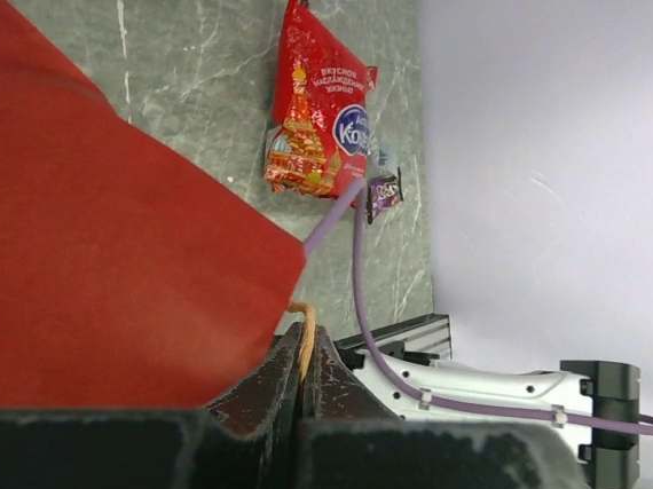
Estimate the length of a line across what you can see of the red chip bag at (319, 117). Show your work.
Physical size ≈ 19.1 cm
Edge pixels: (311, 193), (330, 32)
Size in the image = √((330 − 311)² + (193 − 32)²) = 162 px
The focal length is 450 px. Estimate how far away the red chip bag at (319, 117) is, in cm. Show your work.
Distance = focal length × physical size ÷ size in the image = 450 × 19.1 ÷ 162 = 53.1 cm
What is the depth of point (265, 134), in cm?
56.6
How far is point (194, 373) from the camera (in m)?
0.167
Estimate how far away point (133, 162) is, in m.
0.199
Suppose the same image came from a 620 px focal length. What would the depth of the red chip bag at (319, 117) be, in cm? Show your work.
Distance = focal length × physical size ÷ size in the image = 620 × 19.1 ÷ 162 = 73.1 cm
